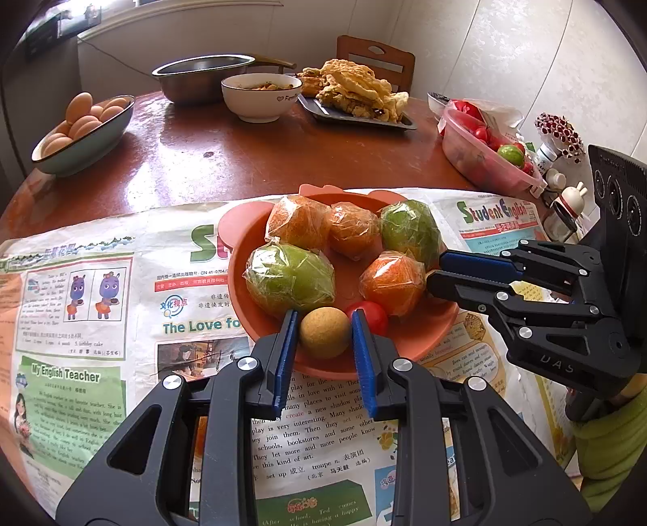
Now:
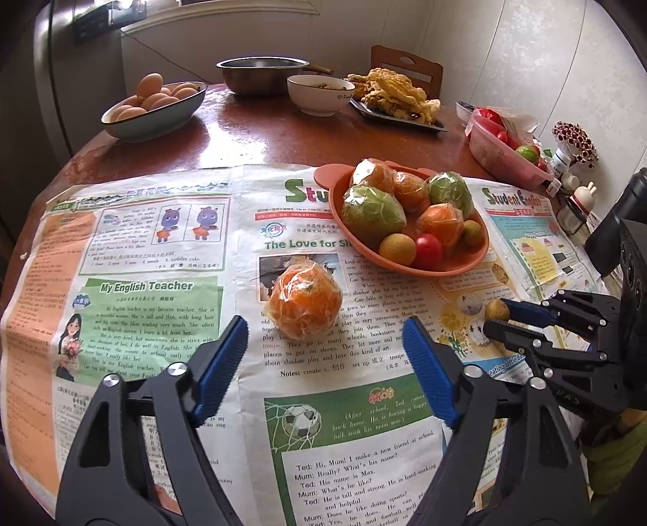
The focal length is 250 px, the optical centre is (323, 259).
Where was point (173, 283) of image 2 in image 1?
[83, 372]
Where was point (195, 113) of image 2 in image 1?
[125, 133]
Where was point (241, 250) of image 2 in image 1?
[139, 334]
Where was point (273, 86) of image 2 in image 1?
[212, 91]
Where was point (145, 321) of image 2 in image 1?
[69, 411]
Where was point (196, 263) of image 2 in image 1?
[100, 350]
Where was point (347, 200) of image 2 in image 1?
[247, 272]
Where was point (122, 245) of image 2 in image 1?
[42, 320]
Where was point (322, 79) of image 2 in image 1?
[265, 77]
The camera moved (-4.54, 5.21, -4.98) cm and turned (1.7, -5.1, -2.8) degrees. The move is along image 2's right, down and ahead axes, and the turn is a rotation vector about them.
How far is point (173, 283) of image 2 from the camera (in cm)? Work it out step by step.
Same point in image 1: (83, 372)
Lens distortion: too large to triangulate
Depth ≈ 15.1 cm
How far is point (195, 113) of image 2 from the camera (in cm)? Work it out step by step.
Same point in image 1: (125, 133)
Lens distortion: too large to triangulate
Depth ≈ 33.5 cm
